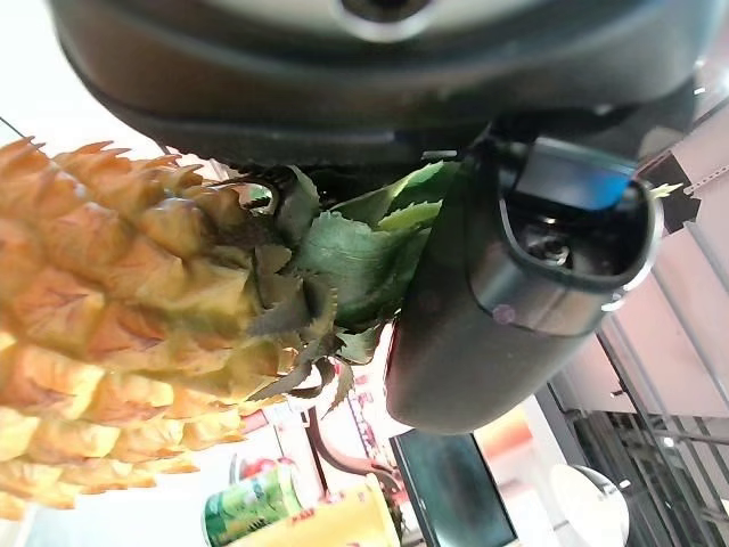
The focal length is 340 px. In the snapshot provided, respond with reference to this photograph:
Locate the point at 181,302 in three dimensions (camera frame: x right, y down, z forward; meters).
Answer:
(-0.044, 0.003, 0.076)

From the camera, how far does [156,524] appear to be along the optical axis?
1.054ft

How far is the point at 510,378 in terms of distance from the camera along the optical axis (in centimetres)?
7.2

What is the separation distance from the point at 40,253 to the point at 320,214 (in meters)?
0.058

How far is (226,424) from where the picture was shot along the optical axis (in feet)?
0.317

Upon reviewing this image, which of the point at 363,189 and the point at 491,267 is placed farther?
the point at 363,189

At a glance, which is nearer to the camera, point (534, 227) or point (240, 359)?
point (534, 227)

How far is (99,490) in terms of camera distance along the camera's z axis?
0.094 m

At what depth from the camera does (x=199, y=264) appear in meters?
0.078

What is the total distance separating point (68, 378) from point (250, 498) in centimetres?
39.5

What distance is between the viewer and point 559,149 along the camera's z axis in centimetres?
5.0

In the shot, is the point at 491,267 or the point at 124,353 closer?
the point at 491,267

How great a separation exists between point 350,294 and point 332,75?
0.182ft

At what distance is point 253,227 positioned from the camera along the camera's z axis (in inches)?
3.35

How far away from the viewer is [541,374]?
0.070 meters

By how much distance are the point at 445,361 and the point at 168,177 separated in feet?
0.268

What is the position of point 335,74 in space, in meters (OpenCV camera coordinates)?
(-0.006, -0.027, 0.043)

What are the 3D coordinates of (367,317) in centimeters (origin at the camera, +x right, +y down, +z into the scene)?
(-0.4, 0.8, 9.6)

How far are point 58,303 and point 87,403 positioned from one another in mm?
23

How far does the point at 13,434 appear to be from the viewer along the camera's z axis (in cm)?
7.1

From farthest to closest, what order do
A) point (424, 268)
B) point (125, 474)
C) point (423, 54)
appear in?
point (125, 474) → point (424, 268) → point (423, 54)

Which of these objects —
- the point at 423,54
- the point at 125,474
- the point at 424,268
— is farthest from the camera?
the point at 125,474
